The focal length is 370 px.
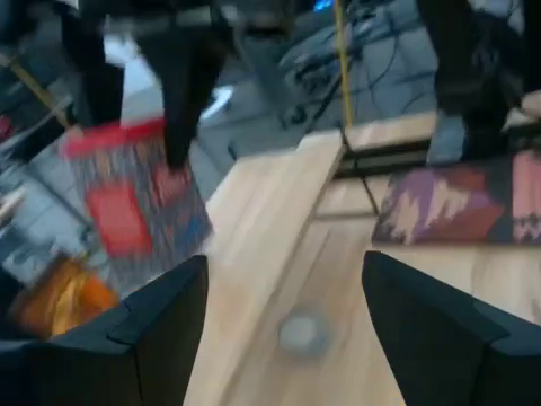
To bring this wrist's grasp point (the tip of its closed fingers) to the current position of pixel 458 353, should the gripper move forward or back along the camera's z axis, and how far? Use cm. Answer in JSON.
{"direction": "back", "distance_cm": 4.3}

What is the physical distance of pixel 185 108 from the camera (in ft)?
0.655

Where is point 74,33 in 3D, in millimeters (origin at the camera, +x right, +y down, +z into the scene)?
(-114, -99, 208)

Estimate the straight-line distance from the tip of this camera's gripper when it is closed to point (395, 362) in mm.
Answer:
37

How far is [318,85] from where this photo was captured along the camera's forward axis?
3131 mm

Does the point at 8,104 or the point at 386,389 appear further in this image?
the point at 8,104

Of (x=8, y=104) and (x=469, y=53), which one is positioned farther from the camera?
(x=8, y=104)

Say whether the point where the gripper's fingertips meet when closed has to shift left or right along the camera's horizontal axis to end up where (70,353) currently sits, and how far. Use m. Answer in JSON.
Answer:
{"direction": "left", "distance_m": 0.030}

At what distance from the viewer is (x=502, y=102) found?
496mm

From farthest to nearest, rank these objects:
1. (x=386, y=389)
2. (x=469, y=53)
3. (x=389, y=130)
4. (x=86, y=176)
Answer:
(x=389, y=130), (x=469, y=53), (x=386, y=389), (x=86, y=176)

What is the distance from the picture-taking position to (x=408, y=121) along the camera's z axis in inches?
28.40

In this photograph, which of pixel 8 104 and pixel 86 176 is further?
pixel 8 104

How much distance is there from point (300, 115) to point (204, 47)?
269.9cm

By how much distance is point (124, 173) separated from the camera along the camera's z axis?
184 mm

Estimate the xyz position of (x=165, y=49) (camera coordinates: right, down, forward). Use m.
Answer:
(-0.055, -0.079, 0.187)

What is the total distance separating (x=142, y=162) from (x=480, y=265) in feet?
1.348

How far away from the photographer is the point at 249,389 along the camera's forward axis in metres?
0.455

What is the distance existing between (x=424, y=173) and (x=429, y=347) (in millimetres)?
556

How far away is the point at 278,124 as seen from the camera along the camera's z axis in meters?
2.979

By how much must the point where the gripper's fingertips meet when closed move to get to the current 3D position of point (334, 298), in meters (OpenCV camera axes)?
(0.080, 0.110, 0.392)

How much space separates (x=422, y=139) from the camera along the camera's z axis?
64.6cm

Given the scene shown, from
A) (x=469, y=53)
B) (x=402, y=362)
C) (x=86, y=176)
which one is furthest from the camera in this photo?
(x=469, y=53)

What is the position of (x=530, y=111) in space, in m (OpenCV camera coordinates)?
(0.399, -0.141, 0.572)

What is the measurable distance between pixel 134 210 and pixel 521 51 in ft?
1.905

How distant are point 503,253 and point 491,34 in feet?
0.933

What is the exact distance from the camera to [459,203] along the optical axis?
50.8 cm

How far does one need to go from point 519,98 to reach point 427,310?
54.6 cm
